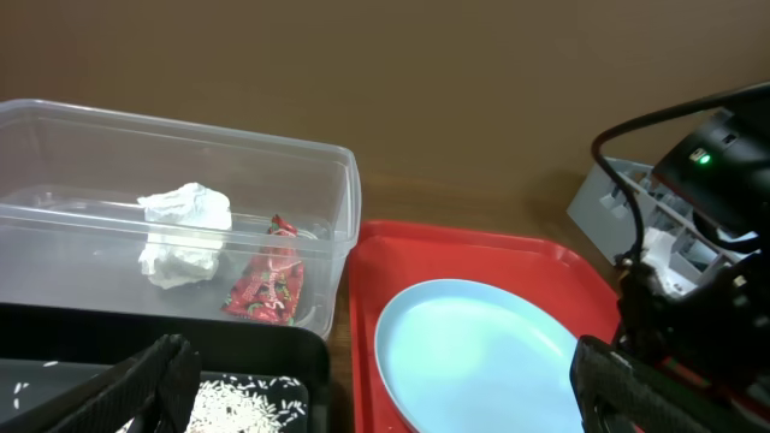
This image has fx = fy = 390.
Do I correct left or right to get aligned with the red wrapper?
left
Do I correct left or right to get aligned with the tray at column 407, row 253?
right
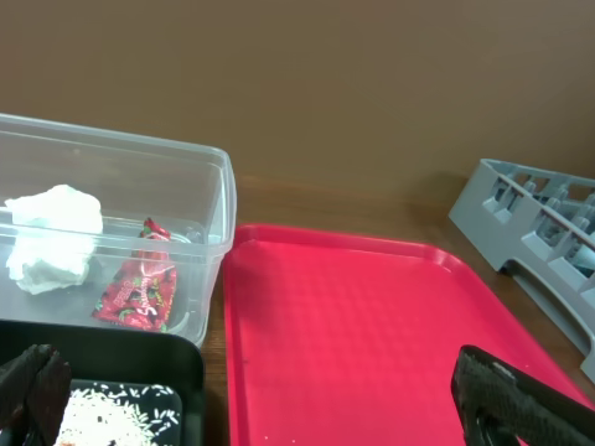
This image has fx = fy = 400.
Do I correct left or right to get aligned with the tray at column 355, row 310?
right
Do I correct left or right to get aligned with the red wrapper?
left
